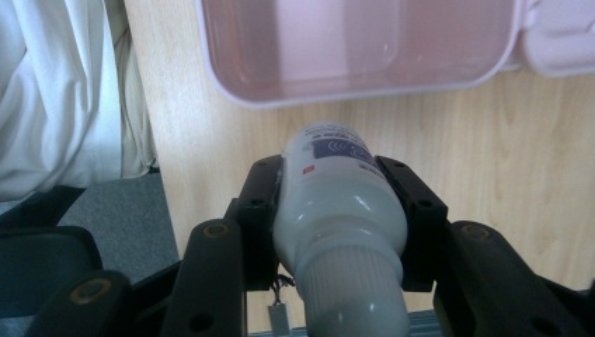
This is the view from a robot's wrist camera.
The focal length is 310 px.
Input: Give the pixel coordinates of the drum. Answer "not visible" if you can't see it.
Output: not visible
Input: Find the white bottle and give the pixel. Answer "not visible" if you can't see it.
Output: [334, 204]
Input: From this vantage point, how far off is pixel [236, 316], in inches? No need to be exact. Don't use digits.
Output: Two inches
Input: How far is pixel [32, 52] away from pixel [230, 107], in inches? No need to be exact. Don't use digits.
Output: Six inches
